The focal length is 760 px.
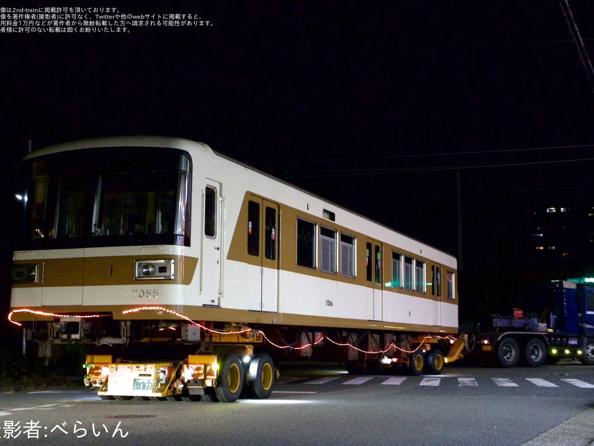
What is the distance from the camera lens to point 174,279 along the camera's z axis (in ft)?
34.0

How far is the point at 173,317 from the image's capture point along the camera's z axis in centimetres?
1040

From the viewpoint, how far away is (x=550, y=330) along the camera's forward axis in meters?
28.1

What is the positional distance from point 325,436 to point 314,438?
0.62ft

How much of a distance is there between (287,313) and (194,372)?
2.54 meters

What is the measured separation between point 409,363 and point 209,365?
10.8m

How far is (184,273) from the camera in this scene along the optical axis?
411 inches

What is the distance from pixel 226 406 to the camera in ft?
37.8

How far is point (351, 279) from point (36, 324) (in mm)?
7246

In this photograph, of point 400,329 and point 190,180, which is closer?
point 190,180

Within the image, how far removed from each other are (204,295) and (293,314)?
3.14 meters

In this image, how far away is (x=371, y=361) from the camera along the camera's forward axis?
19331 mm

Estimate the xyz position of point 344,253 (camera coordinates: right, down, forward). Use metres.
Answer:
(1.02, 0.66, 16.33)

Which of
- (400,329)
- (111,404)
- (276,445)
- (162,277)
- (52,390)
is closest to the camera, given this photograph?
(276,445)

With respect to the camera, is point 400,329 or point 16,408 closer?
point 16,408

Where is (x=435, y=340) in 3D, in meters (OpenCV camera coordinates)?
(4.17, 3.52, 22.79)

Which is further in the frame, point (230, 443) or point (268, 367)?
point (268, 367)

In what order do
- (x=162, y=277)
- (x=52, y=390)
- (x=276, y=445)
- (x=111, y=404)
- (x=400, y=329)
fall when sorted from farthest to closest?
(x=400, y=329) > (x=52, y=390) > (x=111, y=404) > (x=162, y=277) > (x=276, y=445)

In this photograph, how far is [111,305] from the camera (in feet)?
34.9

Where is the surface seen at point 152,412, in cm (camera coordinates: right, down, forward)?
(-209, 274, 1106)

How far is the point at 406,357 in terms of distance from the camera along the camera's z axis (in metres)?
21.0

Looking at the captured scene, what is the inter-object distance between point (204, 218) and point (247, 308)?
186 centimetres

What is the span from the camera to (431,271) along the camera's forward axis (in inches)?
890
